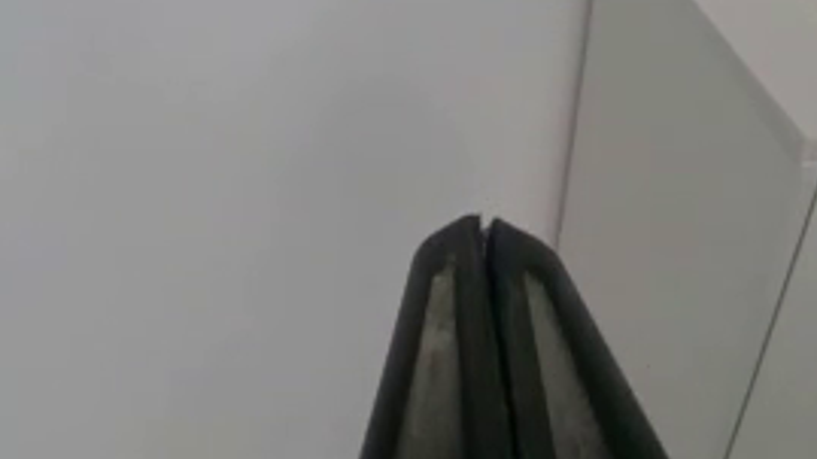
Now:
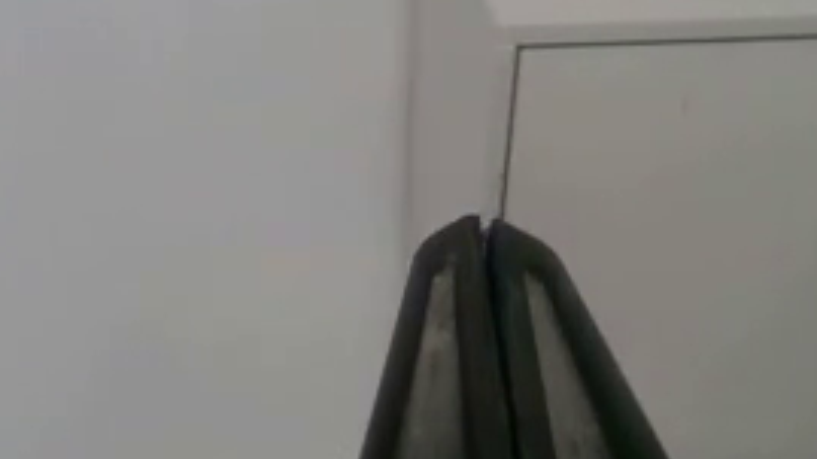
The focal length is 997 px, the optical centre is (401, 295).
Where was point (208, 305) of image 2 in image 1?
[322, 385]
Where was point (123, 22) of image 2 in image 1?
[252, 90]
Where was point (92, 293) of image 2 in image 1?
[198, 375]
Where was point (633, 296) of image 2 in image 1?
out of view
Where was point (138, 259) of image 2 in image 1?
[250, 339]
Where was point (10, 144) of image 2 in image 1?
[120, 221]
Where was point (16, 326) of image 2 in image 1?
[114, 411]
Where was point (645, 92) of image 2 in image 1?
out of view
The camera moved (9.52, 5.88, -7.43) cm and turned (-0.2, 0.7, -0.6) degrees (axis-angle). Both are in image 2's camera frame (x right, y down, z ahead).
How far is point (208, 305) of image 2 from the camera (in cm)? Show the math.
In image 1: (322, 385)
Lens distortion: small
Corrected for the turn = (322, 385) rotated by (0.2, -0.7, 0.6) degrees = (309, 381)
Disparity in x = 309 - 208 = 101 px
Pixels from centre = 309 - 401 = -92 px
Depth = (focal length · move right - pixels from centre · move ahead) / disparity = (997 · 9.52 - (-92) · (-7.43)) / 101 = (9491.44 - 683.56) / 101 = 8807.88 / 101 = 87.2 cm
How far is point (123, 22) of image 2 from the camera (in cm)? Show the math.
In image 1: (252, 90)
Lens distortion: small
Corrected for the turn = (252, 90) rotated by (0.2, -0.7, 0.6) degrees = (242, 84)
Disparity in x = 242 - 123 = 119 px
Pixels from centre = 242 - 401 = -159 px
Depth = (focal length · move right - pixels from centre · move ahead) / disparity = (997 · 9.52 - (-159) · (-7.43)) / 119 = (9491.44 - 1181.37) / 119 = 8310.07 / 119 = 69.8 cm
